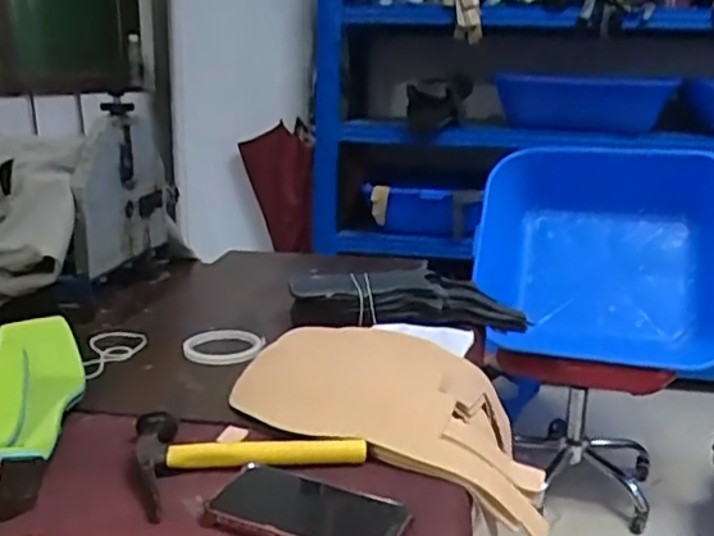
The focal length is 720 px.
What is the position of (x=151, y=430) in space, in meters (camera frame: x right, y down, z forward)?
(-0.178, 0.141, 0.636)

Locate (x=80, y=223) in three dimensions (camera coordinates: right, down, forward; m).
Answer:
(-0.348, -0.056, 0.924)

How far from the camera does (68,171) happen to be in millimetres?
902

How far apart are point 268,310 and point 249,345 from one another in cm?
17.0

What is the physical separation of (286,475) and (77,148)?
52.8 centimetres

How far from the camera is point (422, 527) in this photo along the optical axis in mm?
544

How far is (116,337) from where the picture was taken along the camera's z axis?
887 millimetres

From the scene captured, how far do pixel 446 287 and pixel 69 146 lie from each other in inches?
20.64

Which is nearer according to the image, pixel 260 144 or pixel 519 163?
pixel 519 163

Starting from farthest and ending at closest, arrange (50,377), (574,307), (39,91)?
(39,91)
(574,307)
(50,377)

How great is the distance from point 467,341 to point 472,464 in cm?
28.2

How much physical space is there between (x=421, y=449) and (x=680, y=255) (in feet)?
4.228

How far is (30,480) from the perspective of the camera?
459 millimetres

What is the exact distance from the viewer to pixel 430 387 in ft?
2.340

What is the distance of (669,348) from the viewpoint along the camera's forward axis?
1600mm

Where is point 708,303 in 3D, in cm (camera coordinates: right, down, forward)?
(80.0, 8.0, 161.4)

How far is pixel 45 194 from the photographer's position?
876 mm

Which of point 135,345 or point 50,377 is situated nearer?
point 50,377

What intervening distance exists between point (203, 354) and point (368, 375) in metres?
0.228

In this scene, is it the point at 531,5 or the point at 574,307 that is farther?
the point at 531,5

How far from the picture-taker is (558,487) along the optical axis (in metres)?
1.746

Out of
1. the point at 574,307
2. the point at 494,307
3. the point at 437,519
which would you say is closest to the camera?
the point at 437,519

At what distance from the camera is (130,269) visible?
1038 mm
